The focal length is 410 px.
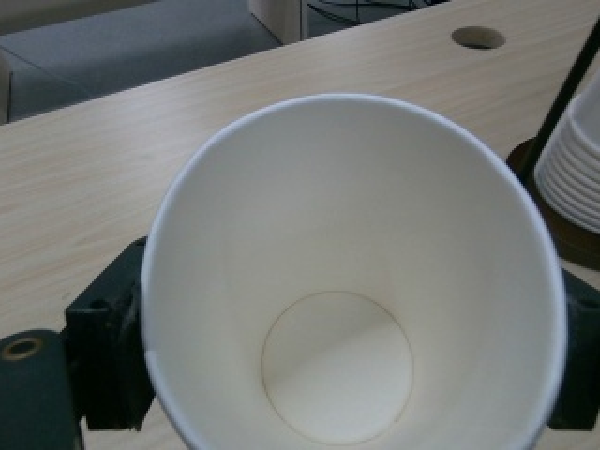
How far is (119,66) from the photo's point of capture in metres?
1.58

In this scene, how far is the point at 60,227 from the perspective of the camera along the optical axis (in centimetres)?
25.0

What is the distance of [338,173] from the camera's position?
0.10 meters

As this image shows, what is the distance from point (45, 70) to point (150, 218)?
1711 millimetres

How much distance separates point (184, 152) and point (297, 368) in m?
0.21

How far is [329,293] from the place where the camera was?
0.15m

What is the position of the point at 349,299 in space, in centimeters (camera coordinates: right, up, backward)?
(1.7, -2.6, -14.4)

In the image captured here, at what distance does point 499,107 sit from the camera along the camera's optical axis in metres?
0.32

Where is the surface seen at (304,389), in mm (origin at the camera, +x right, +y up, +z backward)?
(1, -50, -124)

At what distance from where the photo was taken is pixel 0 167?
290 millimetres

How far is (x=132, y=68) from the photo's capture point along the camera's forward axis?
156.7cm

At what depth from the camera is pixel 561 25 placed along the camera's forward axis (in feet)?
1.31

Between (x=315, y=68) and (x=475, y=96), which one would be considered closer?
(x=475, y=96)

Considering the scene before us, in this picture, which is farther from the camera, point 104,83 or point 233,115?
point 104,83

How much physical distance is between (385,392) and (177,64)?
1.69 meters

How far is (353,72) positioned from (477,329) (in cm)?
31.7

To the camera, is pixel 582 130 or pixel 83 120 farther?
pixel 83 120
